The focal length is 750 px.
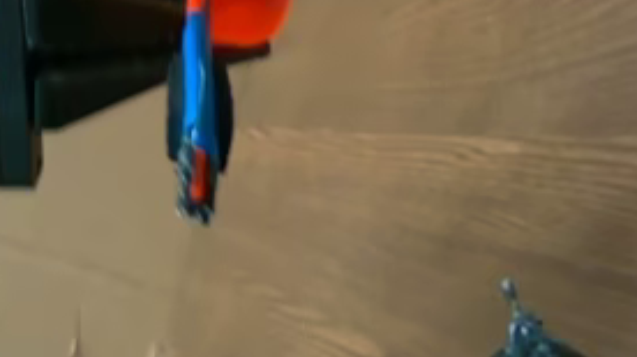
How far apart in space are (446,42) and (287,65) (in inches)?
11.84

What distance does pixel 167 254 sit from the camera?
95.6cm

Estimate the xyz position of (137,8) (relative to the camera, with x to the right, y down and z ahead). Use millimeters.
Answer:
(-53, -50, 211)

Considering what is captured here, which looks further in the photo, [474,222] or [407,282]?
[407,282]

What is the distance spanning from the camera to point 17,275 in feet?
2.860

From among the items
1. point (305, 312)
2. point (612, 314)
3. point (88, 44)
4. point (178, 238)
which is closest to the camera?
point (88, 44)

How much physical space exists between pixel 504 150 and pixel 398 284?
0.129m

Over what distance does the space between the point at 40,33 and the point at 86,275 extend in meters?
0.757

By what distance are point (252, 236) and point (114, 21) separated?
2.024 ft

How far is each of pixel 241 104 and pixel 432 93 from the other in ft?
1.376

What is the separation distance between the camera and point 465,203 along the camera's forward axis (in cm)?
53.2

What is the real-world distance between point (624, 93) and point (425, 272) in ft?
0.606

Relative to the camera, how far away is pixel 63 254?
35.17 inches

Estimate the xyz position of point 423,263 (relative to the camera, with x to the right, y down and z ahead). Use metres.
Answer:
(0.072, 0.059, 0.554)

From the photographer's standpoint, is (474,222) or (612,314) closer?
(612,314)

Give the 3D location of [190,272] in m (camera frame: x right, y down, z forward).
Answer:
(-0.163, 0.118, 0.949)

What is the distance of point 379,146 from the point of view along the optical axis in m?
0.647

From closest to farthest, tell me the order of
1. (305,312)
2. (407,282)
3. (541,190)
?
(541,190)
(407,282)
(305,312)

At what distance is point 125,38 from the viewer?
0.696ft

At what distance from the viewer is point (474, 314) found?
495 millimetres

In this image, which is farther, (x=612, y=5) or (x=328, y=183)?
(x=328, y=183)

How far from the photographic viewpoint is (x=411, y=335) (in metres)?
0.543

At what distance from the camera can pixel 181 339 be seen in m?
0.908
